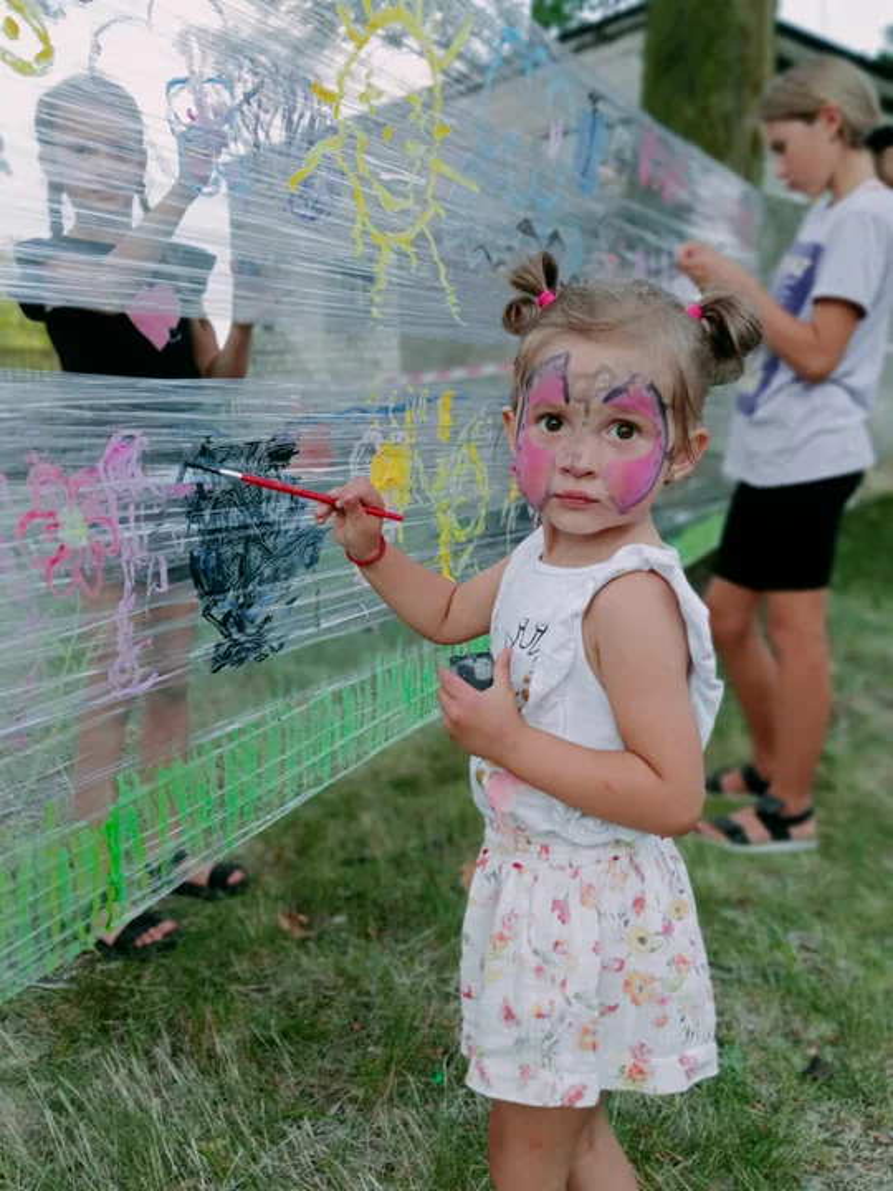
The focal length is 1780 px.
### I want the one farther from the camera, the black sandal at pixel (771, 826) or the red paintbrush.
The black sandal

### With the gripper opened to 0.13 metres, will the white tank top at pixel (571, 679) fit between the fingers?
No

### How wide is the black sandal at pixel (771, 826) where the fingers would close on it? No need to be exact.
About 0.1 metres

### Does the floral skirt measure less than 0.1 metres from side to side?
No

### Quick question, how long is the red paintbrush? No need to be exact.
About 0.2 metres

